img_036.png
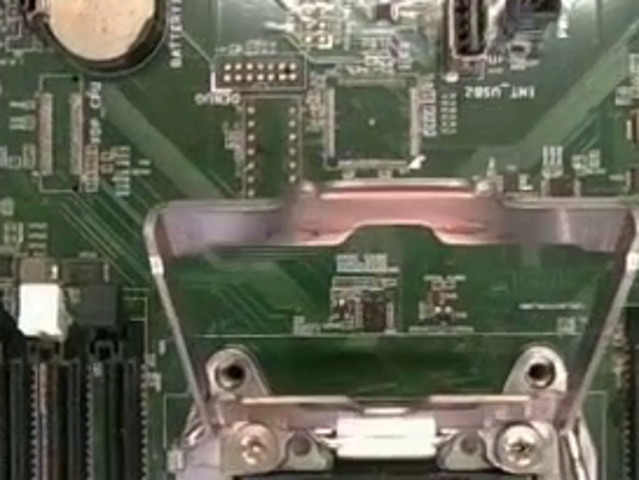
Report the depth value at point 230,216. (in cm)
16.9
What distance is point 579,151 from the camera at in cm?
16.8
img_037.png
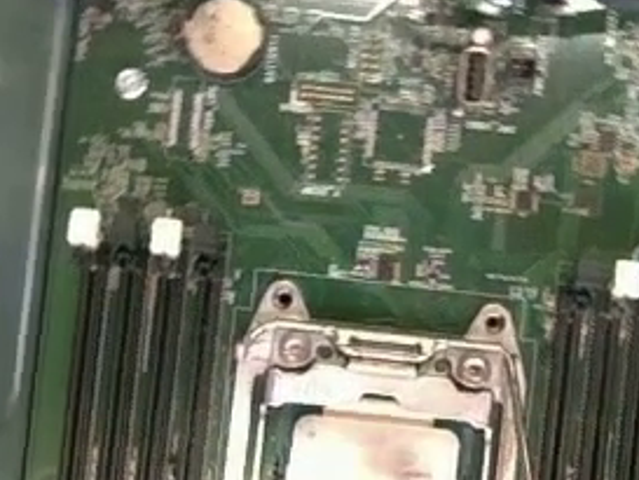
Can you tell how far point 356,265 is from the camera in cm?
24.4
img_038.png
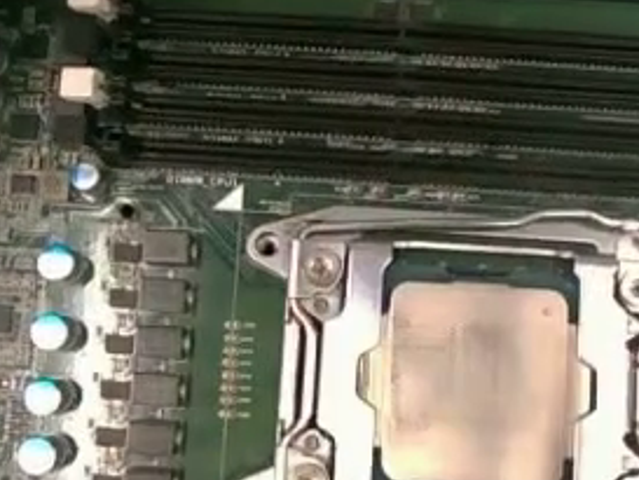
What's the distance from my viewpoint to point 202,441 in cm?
20.1
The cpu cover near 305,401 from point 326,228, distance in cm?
3.8
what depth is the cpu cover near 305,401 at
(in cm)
19.8
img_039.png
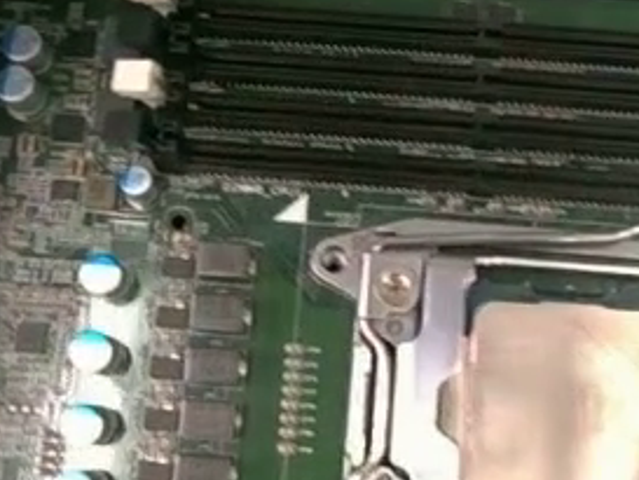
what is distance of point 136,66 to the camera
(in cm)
17.7
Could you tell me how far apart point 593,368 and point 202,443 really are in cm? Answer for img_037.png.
10.3
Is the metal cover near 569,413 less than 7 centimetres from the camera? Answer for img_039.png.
No
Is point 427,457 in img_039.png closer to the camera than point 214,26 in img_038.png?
Yes
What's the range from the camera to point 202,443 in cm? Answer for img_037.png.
24.2
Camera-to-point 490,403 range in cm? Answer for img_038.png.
19.4
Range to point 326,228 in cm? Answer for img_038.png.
20.4
